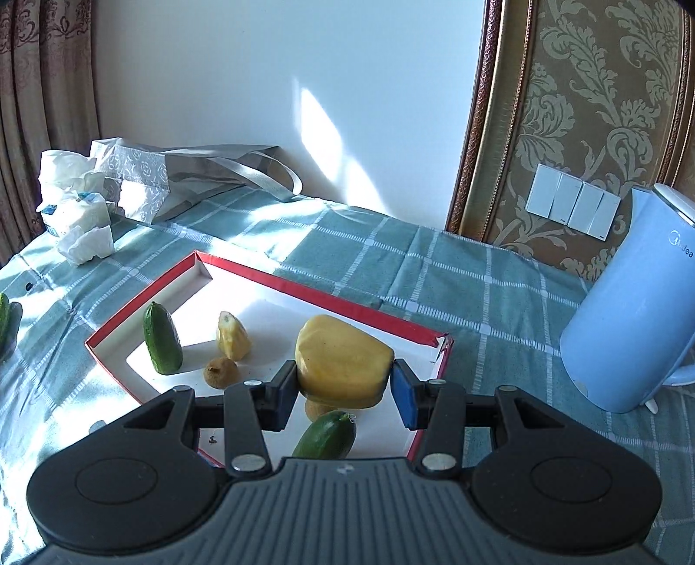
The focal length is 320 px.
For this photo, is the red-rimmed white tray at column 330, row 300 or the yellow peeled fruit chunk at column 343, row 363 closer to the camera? The yellow peeled fruit chunk.
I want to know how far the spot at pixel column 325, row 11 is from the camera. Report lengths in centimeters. Around 47.1 cm.
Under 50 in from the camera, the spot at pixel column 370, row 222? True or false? True.
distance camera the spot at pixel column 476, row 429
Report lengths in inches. Around 9.7 in.
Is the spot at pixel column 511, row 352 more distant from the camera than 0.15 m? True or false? True.
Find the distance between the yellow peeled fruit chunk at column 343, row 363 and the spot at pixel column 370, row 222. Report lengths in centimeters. Around 41.2 cm.
